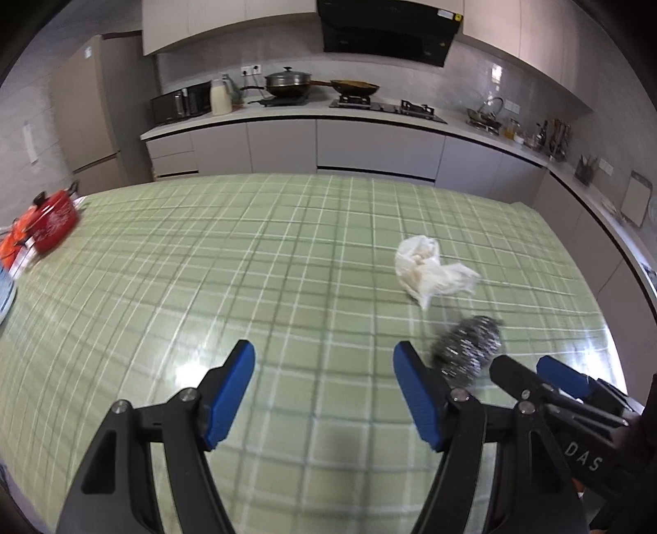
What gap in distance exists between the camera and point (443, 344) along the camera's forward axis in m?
0.169

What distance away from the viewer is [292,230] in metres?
0.314

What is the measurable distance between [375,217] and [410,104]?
154.2 centimetres

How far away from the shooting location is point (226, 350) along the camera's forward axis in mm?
202

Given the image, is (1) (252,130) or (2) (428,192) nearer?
(2) (428,192)

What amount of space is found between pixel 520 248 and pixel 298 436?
1.304 feet

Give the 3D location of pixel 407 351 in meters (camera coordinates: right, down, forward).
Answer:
(0.039, 0.031, 0.103)

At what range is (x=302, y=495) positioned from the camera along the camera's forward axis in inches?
4.93

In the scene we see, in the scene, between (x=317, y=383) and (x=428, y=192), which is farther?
(x=428, y=192)

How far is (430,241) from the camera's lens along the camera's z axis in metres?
0.236

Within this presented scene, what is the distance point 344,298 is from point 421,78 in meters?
1.963

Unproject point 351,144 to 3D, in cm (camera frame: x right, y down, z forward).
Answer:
(18.2, -79.6, 130.7)

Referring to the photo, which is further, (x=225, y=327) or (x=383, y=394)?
(x=225, y=327)

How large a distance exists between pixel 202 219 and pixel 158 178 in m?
1.830

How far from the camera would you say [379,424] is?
6.37 inches

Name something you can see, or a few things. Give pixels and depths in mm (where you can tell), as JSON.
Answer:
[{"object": "red pot", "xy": [51, 226]}, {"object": "kitchen counter", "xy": [329, 115], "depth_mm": 1215}, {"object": "steel wool", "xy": [468, 349], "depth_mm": 159}, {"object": "paper wad", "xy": [427, 271], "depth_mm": 203}]

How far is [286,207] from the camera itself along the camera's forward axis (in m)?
0.350

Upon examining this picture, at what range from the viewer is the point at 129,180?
4.570 ft
